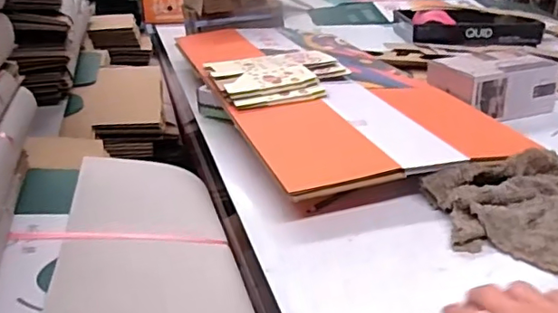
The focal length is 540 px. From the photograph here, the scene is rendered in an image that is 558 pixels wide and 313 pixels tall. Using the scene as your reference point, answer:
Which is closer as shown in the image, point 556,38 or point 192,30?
point 192,30

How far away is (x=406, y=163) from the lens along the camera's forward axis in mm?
719

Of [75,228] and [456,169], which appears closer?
[75,228]

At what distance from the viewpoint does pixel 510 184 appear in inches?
27.22

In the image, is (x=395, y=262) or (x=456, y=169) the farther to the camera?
(x=456, y=169)

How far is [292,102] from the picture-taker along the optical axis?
0.92 metres

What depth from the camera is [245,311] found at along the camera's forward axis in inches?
21.92

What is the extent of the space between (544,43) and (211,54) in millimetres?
1035

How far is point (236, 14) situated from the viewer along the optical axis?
1.41 m

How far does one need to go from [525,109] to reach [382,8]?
3.782 feet

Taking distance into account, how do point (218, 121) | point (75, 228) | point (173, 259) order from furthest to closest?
point (218, 121)
point (75, 228)
point (173, 259)

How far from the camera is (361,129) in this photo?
0.81 meters

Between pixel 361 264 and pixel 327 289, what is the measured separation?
2.35 inches

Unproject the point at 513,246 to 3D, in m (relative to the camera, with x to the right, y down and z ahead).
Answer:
(0.268, 0.102, 0.622)

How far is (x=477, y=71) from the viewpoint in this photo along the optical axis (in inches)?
38.77

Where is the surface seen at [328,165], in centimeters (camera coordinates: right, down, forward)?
(6.6, 1.0, 72.3)

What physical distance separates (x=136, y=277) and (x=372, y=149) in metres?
0.36

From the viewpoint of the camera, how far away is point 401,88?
103.3cm

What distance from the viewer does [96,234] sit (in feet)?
2.05

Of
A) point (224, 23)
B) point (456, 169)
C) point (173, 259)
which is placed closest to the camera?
point (173, 259)

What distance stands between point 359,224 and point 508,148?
0.27m

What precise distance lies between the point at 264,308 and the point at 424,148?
316 mm

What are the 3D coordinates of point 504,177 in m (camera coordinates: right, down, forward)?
(0.301, 0.027, 0.722)
